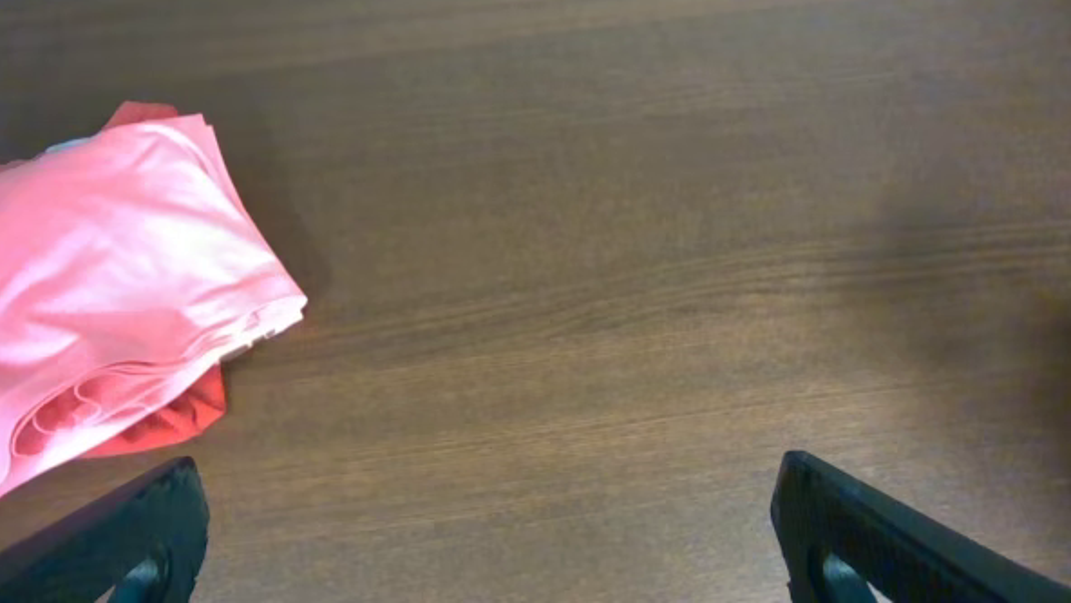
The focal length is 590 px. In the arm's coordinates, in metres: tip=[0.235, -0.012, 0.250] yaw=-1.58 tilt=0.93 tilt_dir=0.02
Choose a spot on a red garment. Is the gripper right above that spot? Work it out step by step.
Red garment: pixel (167, 417)
Where the gripper would land: (503, 549)
Offset right in the picture ~ -0.199 m
Offset up in the picture ~ 0.067 m
Picture right, in the arm's axes = (cos(yaw), sin(yaw)) = (cos(-1.58), sin(-1.58)) = (-0.009, -1.000)
Picture up, in the arm's axes = (-sin(yaw), cos(yaw)) = (1.000, -0.009)
Move = offset right * picture right + offset up * picture up = -0.199 * (-0.009, -1.000) + 0.067 * (1.000, -0.009) = (0.069, 0.198) m
Target = tip + move = (0.235, -0.012) + (0.069, 0.198) = (0.304, 0.186) m
Length of the move = sqrt(0.069**2 + 0.198**2) = 0.210 m
Lined up (within 0.02 m)? 0.210 >= 0.02, so no
